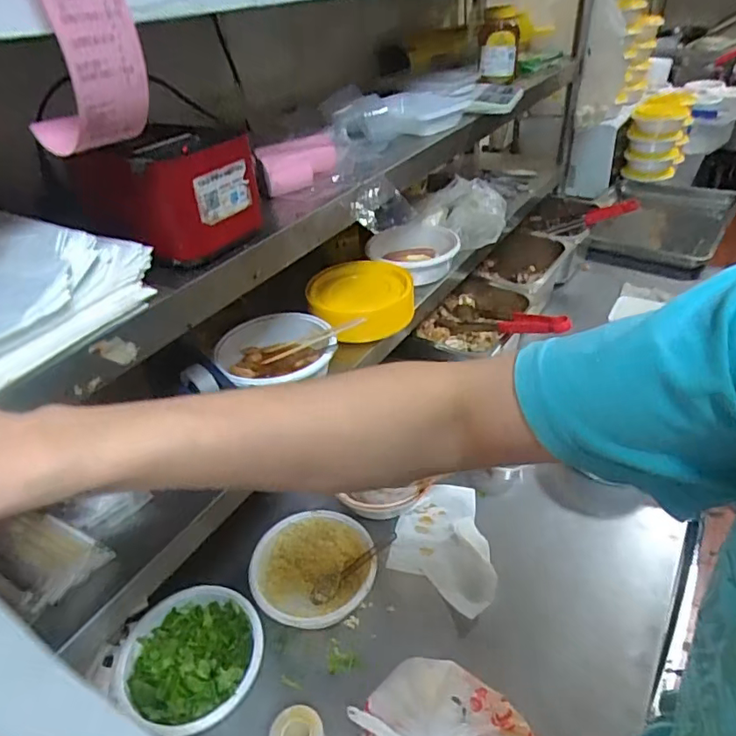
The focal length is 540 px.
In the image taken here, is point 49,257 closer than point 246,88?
Yes

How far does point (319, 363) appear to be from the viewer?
0.714 meters

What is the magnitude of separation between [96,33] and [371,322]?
0.518 meters

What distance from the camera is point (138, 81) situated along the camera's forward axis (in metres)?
0.385

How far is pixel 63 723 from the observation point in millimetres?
357

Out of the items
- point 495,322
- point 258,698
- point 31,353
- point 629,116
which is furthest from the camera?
point 629,116

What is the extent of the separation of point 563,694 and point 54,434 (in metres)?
0.663

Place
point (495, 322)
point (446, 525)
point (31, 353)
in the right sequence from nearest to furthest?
1. point (31, 353)
2. point (446, 525)
3. point (495, 322)

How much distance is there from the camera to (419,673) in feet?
1.865

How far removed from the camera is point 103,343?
441mm

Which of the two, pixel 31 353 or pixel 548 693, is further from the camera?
pixel 548 693

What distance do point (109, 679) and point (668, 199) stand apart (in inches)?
76.85

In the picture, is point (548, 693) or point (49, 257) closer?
point (49, 257)

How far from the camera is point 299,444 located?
12.21 inches

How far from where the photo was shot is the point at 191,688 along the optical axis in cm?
61.4

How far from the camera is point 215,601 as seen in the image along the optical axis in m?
0.715

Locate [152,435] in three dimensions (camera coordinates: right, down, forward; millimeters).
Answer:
(-111, 35, 277)

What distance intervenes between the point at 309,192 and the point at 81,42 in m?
0.346

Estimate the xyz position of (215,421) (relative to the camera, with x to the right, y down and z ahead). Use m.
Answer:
(-0.082, 0.029, 0.290)

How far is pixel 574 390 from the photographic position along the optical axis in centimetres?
29.7

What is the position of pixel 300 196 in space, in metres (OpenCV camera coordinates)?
(-0.083, -0.212, 0.666)

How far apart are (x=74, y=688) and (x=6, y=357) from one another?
23.3 cm

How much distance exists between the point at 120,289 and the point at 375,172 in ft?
1.331
